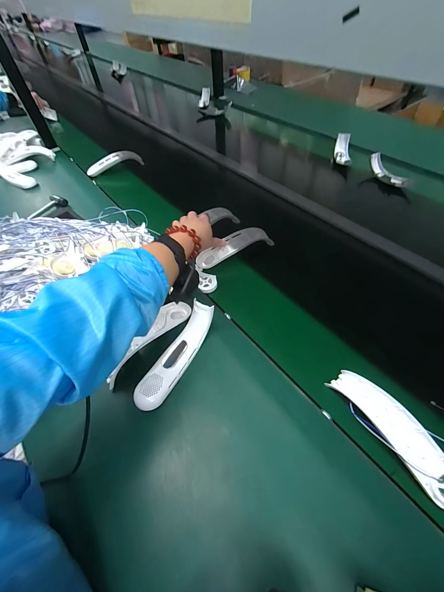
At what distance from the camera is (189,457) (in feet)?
1.24

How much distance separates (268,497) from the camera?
13.13 inches

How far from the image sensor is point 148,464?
374mm

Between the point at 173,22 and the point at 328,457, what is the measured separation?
511 mm

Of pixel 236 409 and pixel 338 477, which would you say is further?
pixel 236 409

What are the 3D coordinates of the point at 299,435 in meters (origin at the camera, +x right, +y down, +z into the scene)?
(0.116, 0.209, 0.383)

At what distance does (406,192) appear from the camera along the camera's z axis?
76.6 centimetres

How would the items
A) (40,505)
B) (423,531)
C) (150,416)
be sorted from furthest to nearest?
(150,416), (423,531), (40,505)

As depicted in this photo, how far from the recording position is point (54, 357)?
22.1cm

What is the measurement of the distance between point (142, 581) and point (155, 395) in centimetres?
20.0

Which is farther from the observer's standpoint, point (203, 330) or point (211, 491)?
point (203, 330)

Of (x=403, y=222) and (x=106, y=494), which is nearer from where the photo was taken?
(x=106, y=494)

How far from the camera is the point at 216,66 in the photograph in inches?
49.66

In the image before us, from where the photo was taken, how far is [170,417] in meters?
0.42

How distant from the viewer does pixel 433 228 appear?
0.75 m

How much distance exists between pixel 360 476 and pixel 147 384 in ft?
1.07

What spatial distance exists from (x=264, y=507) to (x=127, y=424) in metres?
0.23

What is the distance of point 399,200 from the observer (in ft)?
2.58

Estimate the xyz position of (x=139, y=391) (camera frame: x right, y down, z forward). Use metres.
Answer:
(-0.132, 0.153, 0.406)

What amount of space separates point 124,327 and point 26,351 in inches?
3.71

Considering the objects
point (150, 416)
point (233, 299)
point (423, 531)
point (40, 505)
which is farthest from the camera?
point (233, 299)

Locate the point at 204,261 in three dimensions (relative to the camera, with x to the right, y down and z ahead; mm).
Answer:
(-42, -85, 622)

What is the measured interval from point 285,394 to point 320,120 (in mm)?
2126
